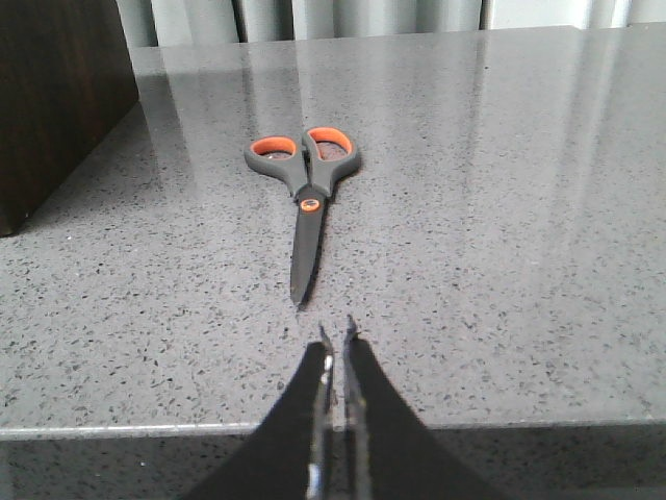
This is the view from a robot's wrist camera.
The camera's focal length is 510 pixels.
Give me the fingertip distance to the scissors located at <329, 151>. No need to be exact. 0.27 m
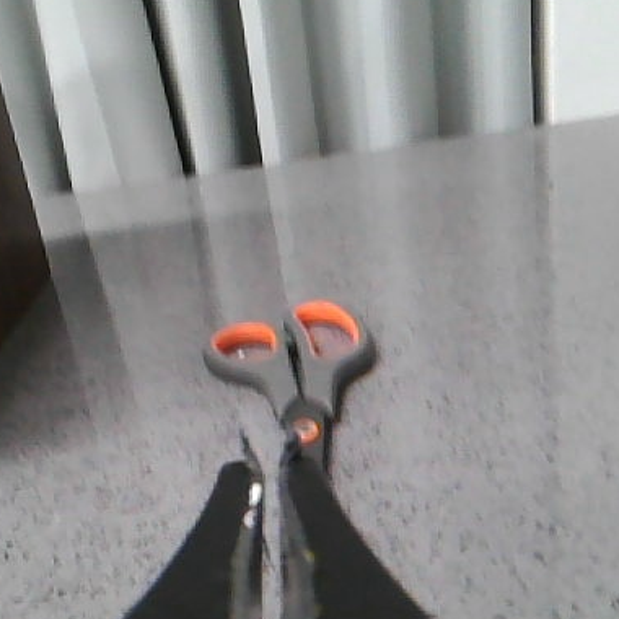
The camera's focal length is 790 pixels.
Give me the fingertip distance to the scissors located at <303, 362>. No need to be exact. 0.23 m
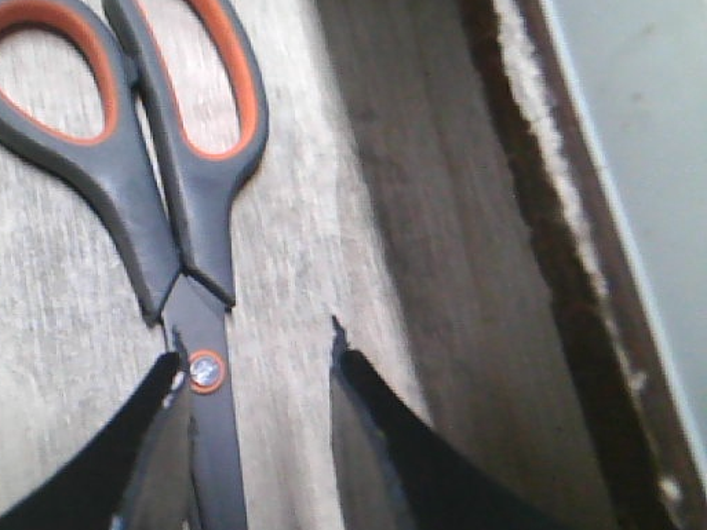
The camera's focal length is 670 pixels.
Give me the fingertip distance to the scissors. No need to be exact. 0.07 m
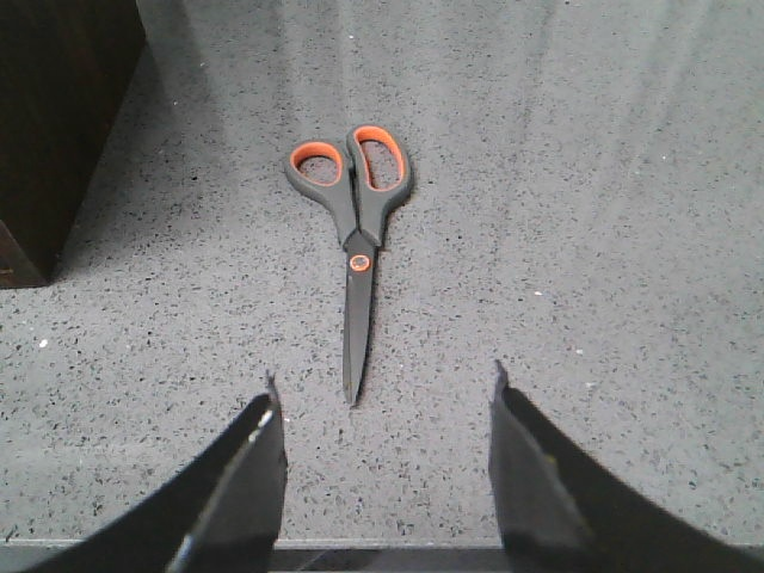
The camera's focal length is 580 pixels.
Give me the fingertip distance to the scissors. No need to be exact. 0.23 m
